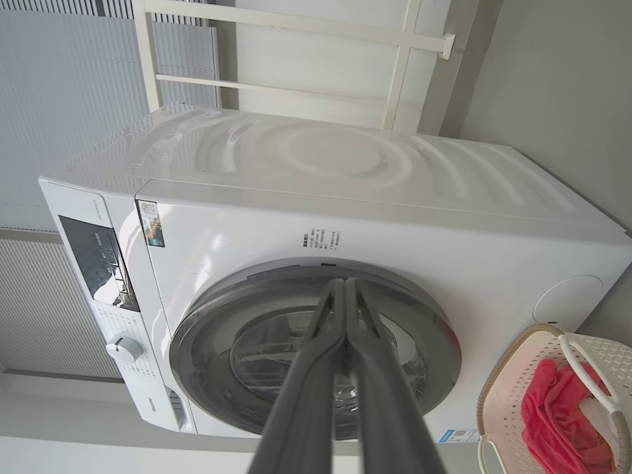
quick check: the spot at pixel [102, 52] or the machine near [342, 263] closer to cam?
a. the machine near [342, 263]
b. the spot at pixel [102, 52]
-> a
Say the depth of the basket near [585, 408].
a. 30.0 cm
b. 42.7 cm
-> b
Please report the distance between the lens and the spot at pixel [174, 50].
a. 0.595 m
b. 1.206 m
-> b
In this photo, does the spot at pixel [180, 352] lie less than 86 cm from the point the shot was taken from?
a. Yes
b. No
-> a
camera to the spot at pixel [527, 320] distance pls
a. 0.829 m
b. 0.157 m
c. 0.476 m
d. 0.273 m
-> c
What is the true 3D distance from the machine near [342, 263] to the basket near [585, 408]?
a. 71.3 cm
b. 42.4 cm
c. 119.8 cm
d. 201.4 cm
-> b
